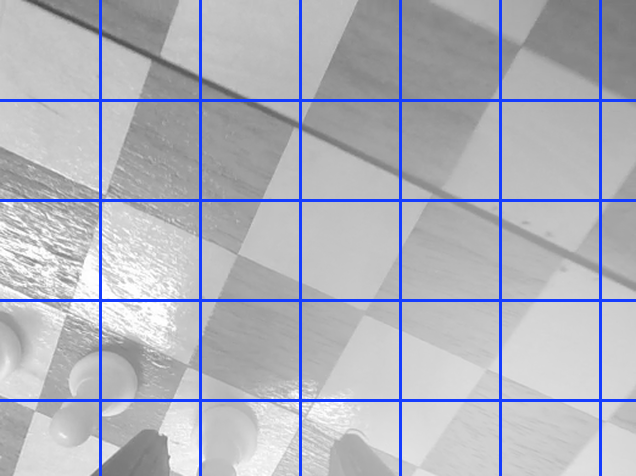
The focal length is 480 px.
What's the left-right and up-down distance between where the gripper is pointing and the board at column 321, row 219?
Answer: 14 mm right and 42 mm up in the gripper frame.
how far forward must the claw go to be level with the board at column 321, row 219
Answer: That'd be 25 mm.
